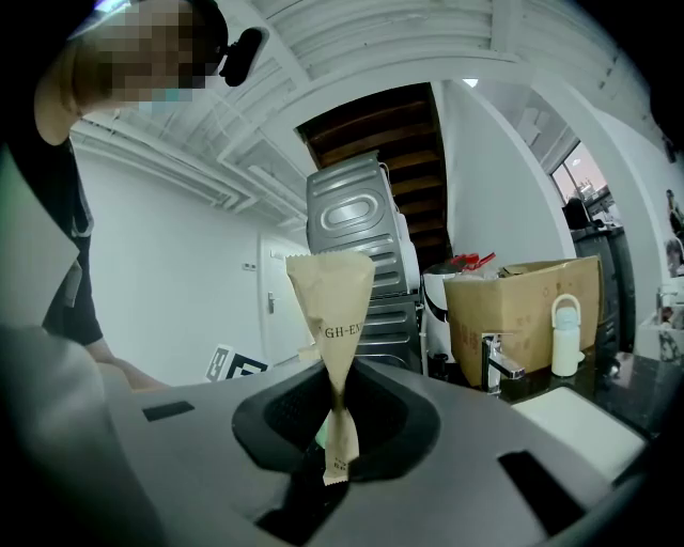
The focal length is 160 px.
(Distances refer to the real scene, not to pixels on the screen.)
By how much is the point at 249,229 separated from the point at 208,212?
2.071 ft

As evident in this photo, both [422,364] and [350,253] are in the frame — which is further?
[422,364]

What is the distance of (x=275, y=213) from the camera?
8.117 feet

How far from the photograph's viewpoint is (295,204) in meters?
2.16

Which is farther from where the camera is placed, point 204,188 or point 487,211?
point 204,188

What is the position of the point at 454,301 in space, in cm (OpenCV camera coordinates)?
(53.9, 12.1, 68.2)

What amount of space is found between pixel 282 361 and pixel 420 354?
7.434 feet

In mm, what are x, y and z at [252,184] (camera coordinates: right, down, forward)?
(-1127, -1162, 1714)

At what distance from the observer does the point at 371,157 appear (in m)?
0.80

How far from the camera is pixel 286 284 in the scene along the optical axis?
268.7 cm

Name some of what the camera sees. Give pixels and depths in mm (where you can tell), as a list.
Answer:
- paper packet (331, 310): 82 mm
- cardboard box (524, 310)

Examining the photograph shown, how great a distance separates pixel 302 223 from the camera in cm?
273.7

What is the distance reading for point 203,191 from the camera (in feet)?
4.51

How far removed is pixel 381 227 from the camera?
2.441 ft

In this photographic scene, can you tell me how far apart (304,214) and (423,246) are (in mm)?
1839

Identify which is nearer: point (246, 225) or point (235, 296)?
point (235, 296)

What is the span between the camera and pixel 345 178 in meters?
0.84

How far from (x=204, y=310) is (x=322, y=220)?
161.1 cm
